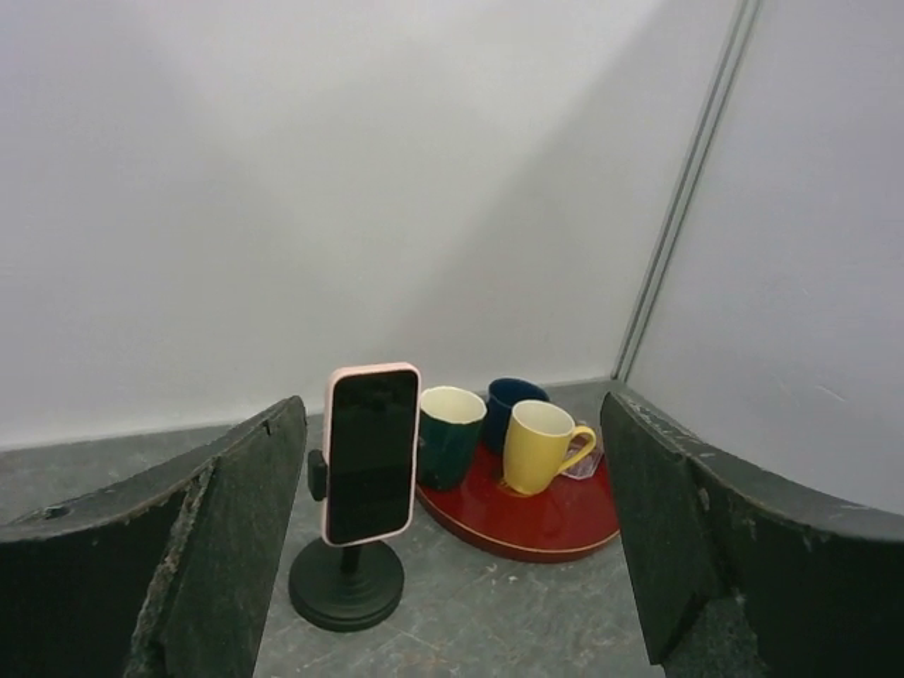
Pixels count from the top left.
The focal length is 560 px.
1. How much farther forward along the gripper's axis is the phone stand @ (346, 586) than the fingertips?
7.3 cm
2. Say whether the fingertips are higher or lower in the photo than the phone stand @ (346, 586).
Higher
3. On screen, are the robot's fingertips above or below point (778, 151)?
Below
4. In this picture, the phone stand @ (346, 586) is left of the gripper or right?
Left
